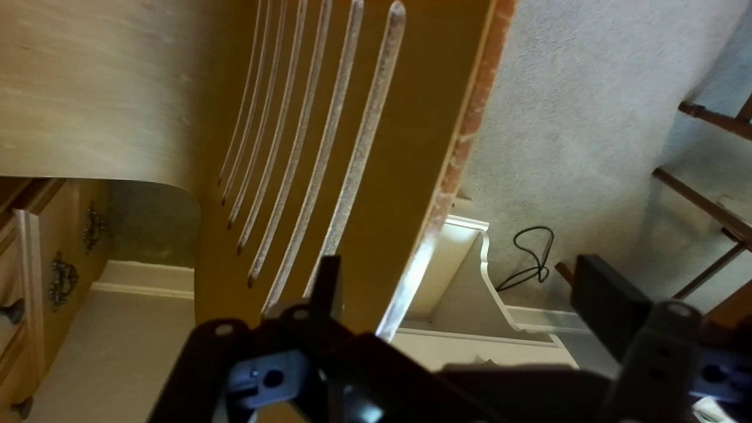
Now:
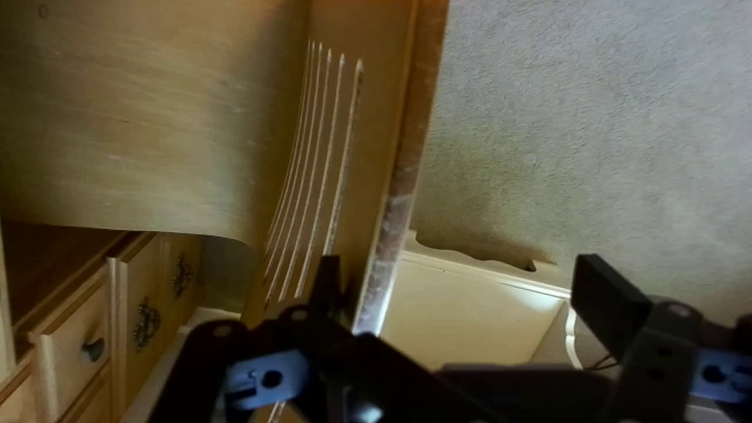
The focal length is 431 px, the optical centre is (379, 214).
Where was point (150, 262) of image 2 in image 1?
[59, 213]
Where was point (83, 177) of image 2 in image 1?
out of view
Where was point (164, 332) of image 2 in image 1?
[79, 289]
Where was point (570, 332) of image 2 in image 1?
[484, 259]
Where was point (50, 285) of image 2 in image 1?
out of view
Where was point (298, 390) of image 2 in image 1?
on the gripper
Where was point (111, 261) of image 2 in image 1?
[20, 213]
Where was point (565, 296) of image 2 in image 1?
[480, 228]
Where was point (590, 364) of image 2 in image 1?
[499, 284]
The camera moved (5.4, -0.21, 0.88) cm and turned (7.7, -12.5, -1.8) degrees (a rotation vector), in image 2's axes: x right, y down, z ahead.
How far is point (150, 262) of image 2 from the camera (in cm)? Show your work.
Match in image 1: (59, 213)
Lens distortion: small
With the camera's turn undone = (59, 213) rotated by (-7.7, 12.5, 1.8) degrees = (184, 260)
Shift in x = 184 - 150 = 34 px
Pixels from centre = 184 - 379 = -195 px
Depth = (focal length * move right - pixels from centre * move ahead) / shift = (431 * 5.4 - (-195) * 0.88) / 34 = (2327.4 - (-171.6)) / 34 = 2499 / 34 = 73.5 cm
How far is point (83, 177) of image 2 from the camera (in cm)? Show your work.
Match in image 1: out of view, so can't triangulate
Depth by eye ~ 54.1 cm
